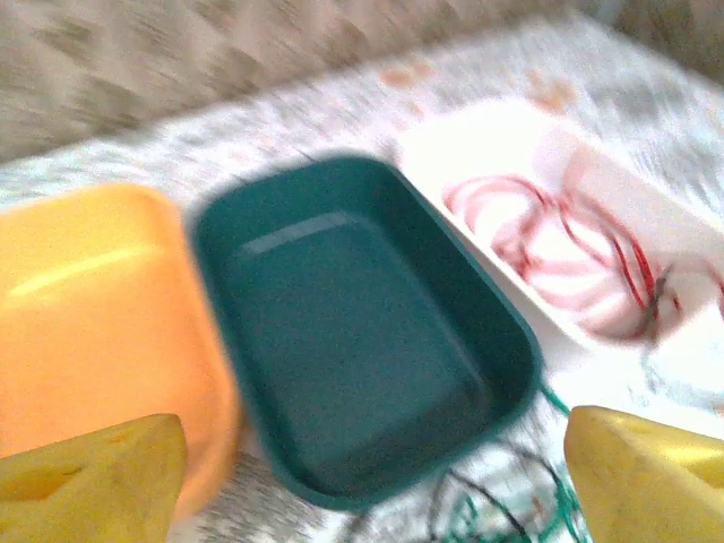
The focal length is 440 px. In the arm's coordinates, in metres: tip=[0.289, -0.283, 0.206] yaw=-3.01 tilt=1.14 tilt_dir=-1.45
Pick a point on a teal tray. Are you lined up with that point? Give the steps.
Teal tray: at (382, 356)
Spot straight below the gripper: below the picture
Gap right in the picture ≈ 0.012 m
Gap up in the picture ≈ 0.118 m
Picture right, in the arm's axes = (cos(yaw), sin(yaw)) = (cos(-3.01), sin(-3.01)) = (-0.991, -0.131)
Picture up, in the arm's axes = (-sin(yaw), cos(yaw)) = (0.131, -0.991)
Move = gap right × picture right + gap up × picture up = 0.012 × (-0.991, -0.131) + 0.118 × (0.131, -0.991) = (0.004, -0.119) m
Target = tip + move = (0.289, -0.283) + (0.004, -0.119) = (0.293, -0.402) m
Length of the move = √(0.004² + (-0.119)²) = 0.119 m
Lined up (within 0.02 m)? 0.119 ≥ 0.02, so no
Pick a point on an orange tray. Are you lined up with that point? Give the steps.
Orange tray: at (111, 342)
Spot straight below the gripper: below the picture
Gap right in the picture ≈ -0.185 m
Gap up in the picture ≈ 0.128 m
Picture right, in the arm's axes = (cos(yaw), sin(yaw)) = (cos(-3.01), sin(-3.01)) = (-0.991, -0.131)
Picture up, in the arm's axes = (-sin(yaw), cos(yaw)) = (0.131, -0.991)
Move = gap right × picture right + gap up × picture up = -0.185 × (-0.991, -0.131) + 0.128 × (0.131, -0.991) = (0.200, -0.103) m
Target = tip + move = (0.289, -0.283) + (0.200, -0.103) = (0.489, -0.386) m
Length of the move = √(0.200² + (-0.103)²) = 0.225 m
Lined up (within 0.02 m)? 0.225 ≥ 0.02, so no
